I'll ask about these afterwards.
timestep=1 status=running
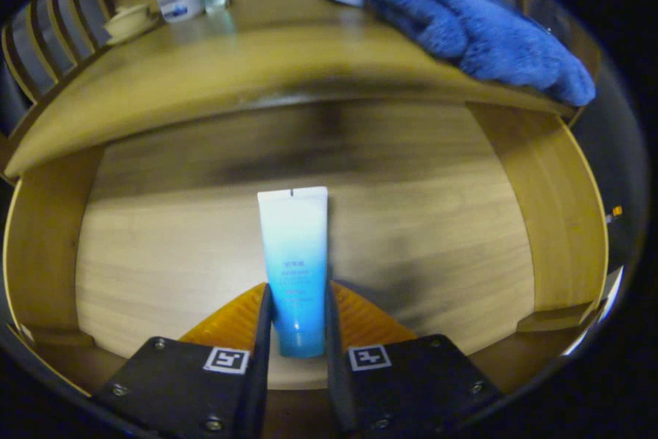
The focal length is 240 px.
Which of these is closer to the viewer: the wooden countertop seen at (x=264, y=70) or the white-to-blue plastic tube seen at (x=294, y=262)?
The wooden countertop.

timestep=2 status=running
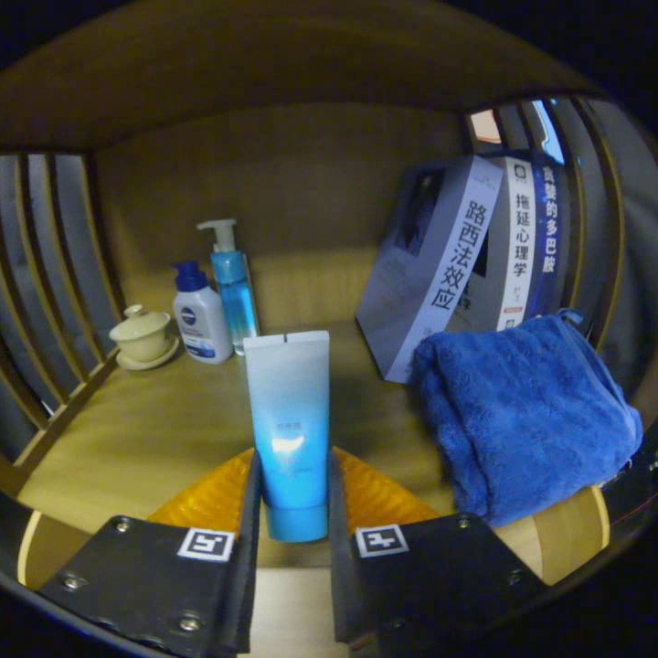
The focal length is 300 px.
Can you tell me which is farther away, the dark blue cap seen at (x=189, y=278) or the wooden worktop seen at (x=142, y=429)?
The dark blue cap.

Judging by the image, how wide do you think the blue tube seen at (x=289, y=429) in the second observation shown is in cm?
3.3 cm.

